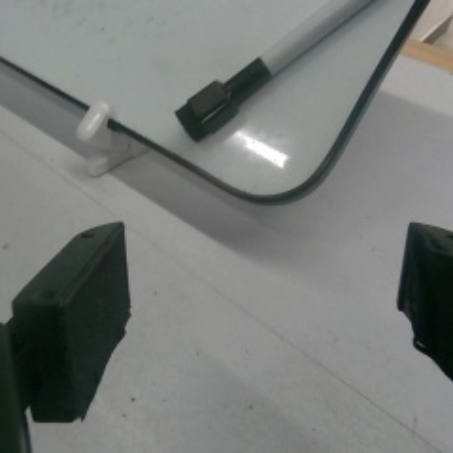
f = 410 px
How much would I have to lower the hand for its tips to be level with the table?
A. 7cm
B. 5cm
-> A. 7cm
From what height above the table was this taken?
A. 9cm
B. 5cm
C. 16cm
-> C. 16cm
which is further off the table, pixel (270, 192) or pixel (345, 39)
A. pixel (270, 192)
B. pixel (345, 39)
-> B. pixel (345, 39)
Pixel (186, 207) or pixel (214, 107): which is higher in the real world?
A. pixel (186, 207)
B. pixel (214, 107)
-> B. pixel (214, 107)
